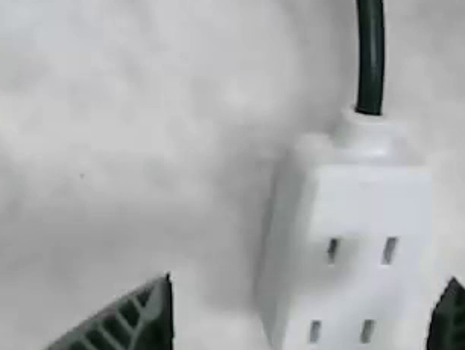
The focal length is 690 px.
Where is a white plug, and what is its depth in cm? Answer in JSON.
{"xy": [350, 218], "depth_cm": 13.3}
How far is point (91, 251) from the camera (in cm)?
14.8
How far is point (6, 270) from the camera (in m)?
0.15
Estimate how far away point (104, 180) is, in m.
0.14
